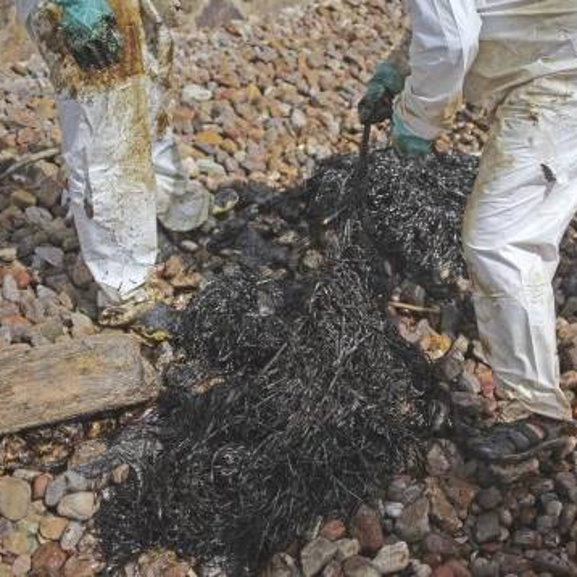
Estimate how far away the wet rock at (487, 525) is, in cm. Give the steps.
Edge pixels: (487, 512), (487, 542)
Physical span ≈ 9.5 cm
Span in the image = 542 - 512 = 30 px
Focal length ≈ 840 px
Distance = focal length × physical span / span in the image = 840 × 9.5 / 30 = 266.0 cm
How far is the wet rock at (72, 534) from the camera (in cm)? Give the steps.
Edge pixels: (79, 522), (65, 550)
Physical span ≈ 9.4 cm
Span in the image = √((79 - 65)² + (550 - 522)²) = 31 px
Distance = focal length × physical span / span in the image = 840 × 9.4 / 31 = 254.7 cm
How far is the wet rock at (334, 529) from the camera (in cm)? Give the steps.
Edge pixels: (319, 530), (346, 530)
Physical span ≈ 8.3 cm
Span in the image = 346 - 319 = 27 px
Distance = focal length × physical span / span in the image = 840 × 8.3 / 27 = 258.2 cm
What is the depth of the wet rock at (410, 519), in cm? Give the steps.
Edge pixels: (416, 498), (416, 540)
Physical span ≈ 12.9 cm
Span in the image = 540 - 498 = 42 px
Distance = focal length × physical span / span in the image = 840 × 12.9 / 42 = 258.0 cm
